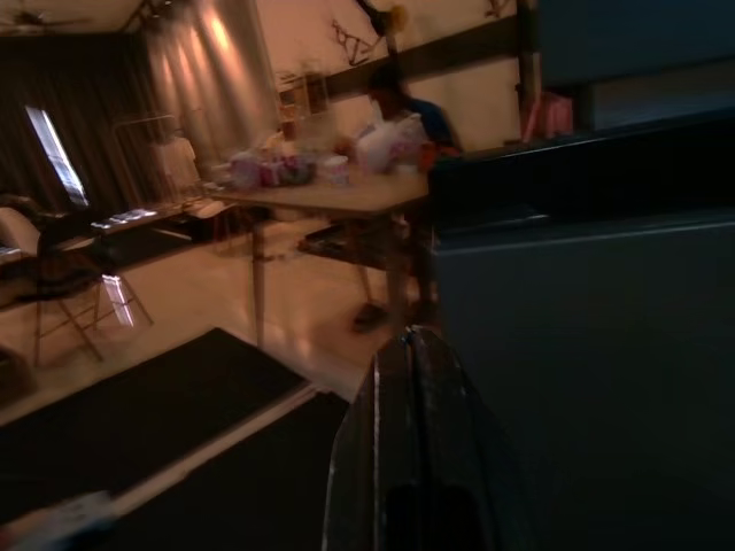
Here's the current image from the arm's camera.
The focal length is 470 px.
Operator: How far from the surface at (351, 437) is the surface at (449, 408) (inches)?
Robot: From the surface at (449, 408) to the surface at (351, 437) it is 0.7 inches.
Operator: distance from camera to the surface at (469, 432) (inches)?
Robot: The distance between the lens and the surface at (469, 432) is 3.0 inches.
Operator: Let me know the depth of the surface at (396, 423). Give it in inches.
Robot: From the viewpoint of this photo, the surface at (396, 423) is 3.1 inches away.
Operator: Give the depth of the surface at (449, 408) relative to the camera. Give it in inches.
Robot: In camera coordinates, the surface at (449, 408) has a depth of 3.1 inches.
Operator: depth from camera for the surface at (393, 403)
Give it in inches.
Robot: The surface at (393, 403) has a depth from the camera of 3.2 inches.
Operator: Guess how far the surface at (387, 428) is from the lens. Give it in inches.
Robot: Relative to the camera, the surface at (387, 428) sits at a depth of 3.1 inches.
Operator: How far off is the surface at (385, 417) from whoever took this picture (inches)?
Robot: The surface at (385, 417) is at a depth of 3.1 inches.
